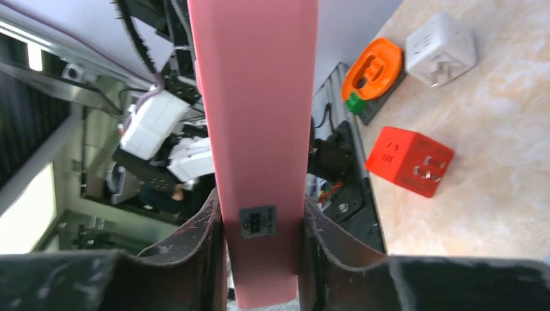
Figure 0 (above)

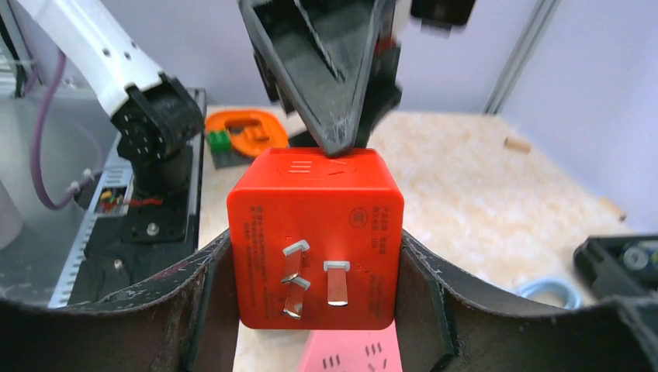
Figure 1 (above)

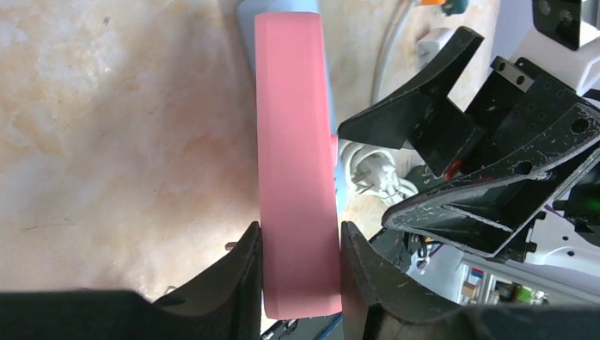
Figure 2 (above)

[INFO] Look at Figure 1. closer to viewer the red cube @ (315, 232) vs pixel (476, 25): The red cube @ (315, 232).
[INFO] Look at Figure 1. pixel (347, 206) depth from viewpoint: 11.1 cm.
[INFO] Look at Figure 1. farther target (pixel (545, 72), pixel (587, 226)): Pixel (545, 72).
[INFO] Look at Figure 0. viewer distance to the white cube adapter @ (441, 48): 30.9 cm.
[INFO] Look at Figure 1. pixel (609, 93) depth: 62.8 cm.
